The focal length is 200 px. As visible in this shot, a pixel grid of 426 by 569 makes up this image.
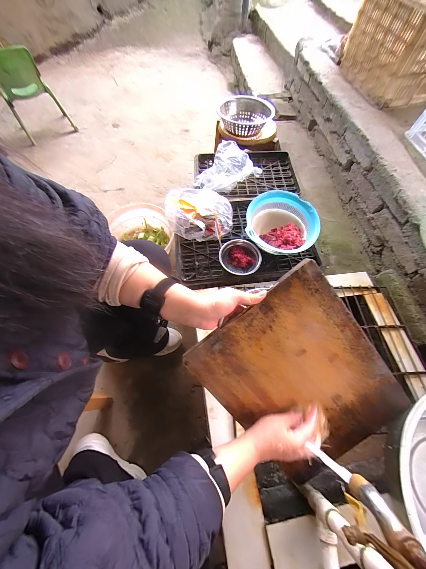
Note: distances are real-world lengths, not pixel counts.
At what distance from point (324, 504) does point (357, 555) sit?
110mm

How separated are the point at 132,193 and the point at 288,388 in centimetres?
116.4

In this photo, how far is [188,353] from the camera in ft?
1.205

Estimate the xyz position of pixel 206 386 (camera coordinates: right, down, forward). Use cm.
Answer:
(-1.3, 19.2, 37.5)

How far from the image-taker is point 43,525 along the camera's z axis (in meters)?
0.168

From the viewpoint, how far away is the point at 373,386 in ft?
1.329

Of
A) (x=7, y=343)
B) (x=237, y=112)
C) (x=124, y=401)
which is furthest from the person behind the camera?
(x=237, y=112)

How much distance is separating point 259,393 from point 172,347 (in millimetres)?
420

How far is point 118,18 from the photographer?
1561 mm

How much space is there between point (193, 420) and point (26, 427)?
61.0 centimetres

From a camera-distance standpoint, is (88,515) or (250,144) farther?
(250,144)

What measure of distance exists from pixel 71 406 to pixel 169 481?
16.5 cm

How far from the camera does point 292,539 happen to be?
37.1cm

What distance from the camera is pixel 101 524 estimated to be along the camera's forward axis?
0.576ft

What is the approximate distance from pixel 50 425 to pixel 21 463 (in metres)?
0.033

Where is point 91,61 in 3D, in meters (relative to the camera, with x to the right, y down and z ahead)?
(-0.994, -1.822, 1.623)

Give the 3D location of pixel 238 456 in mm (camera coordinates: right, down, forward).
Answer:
(41, 272, 315)

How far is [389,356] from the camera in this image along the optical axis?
0.539 meters

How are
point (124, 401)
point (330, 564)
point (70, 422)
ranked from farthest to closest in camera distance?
point (124, 401) → point (330, 564) → point (70, 422)

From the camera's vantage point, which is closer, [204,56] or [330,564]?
[330,564]

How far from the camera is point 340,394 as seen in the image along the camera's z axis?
40.5cm

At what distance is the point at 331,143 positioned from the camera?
90.3 centimetres

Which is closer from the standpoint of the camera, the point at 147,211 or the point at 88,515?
the point at 88,515
